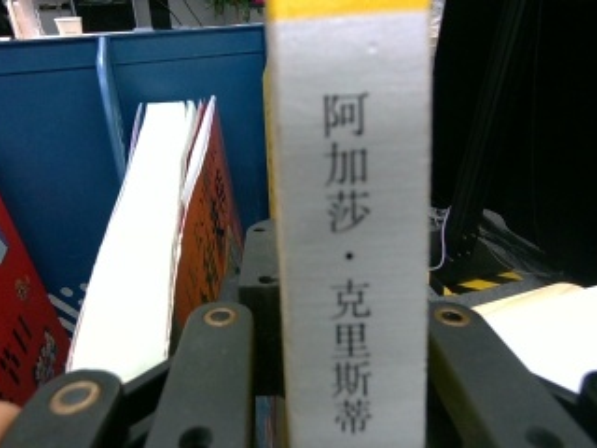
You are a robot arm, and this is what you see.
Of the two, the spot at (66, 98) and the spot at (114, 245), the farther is the spot at (66, 98).
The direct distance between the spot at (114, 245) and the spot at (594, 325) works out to 46.9 cm.
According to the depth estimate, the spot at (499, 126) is 125.5 cm from the camera.
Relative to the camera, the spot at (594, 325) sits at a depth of 40.8 cm.
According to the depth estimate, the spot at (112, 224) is 10.0 cm from the camera.
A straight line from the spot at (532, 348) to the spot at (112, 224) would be 40.5 cm long.
